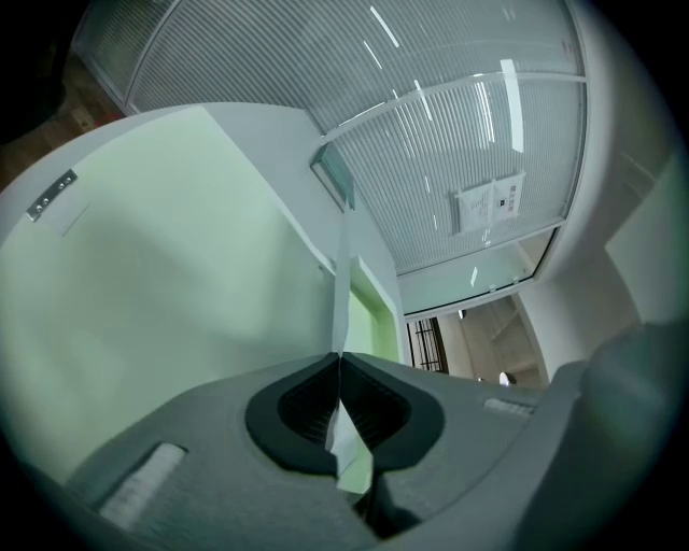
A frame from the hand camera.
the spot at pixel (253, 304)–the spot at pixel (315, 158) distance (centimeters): 41.5
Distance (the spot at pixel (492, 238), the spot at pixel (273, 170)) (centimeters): 142.8
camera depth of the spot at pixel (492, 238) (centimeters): 94.5
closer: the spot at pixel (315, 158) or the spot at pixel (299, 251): spot at pixel (299, 251)
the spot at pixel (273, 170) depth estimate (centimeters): 22.4
